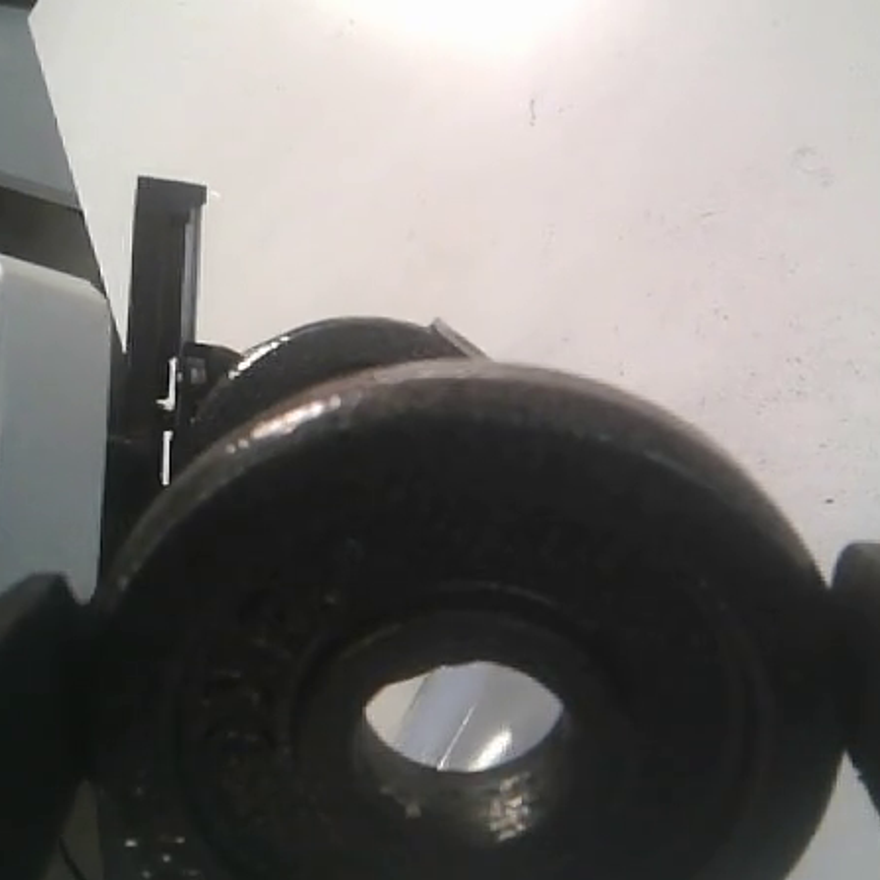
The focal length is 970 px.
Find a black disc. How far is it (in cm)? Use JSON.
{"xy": [412, 520], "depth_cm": 9.8}
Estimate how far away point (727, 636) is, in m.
0.10
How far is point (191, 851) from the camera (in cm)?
10.4
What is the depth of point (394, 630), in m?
0.10
